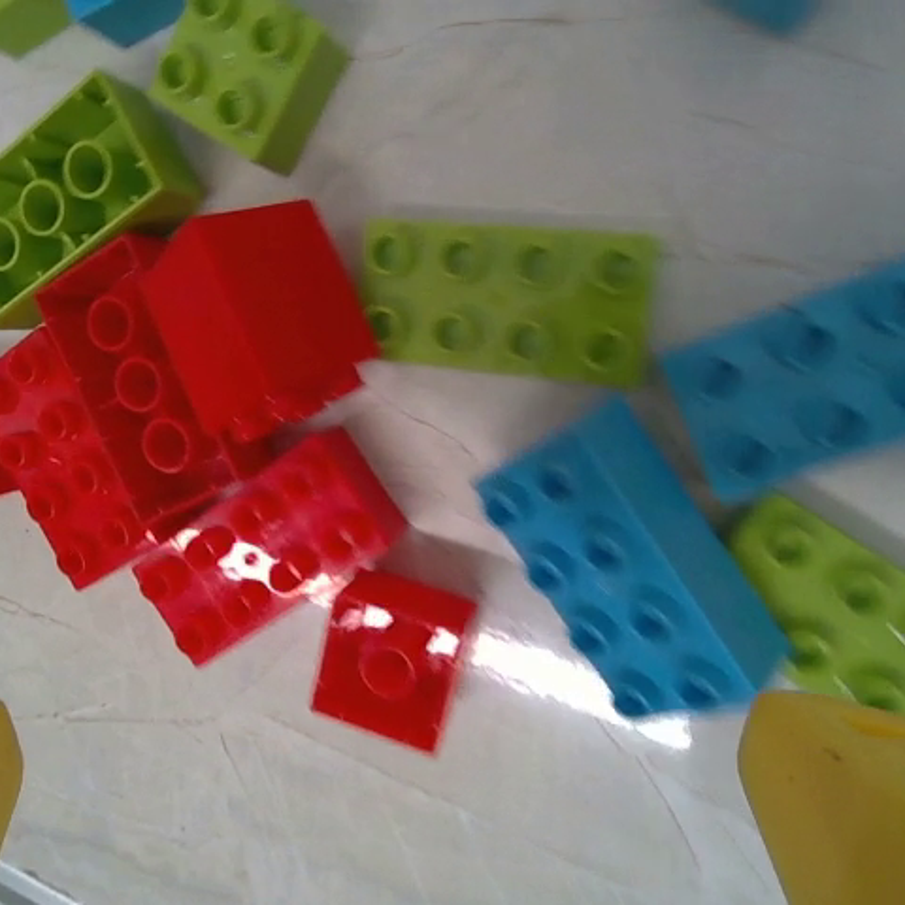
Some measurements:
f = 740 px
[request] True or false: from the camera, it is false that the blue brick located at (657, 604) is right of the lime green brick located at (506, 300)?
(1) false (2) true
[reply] 1
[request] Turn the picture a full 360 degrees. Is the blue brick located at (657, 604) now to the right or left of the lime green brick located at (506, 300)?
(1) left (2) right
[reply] 2
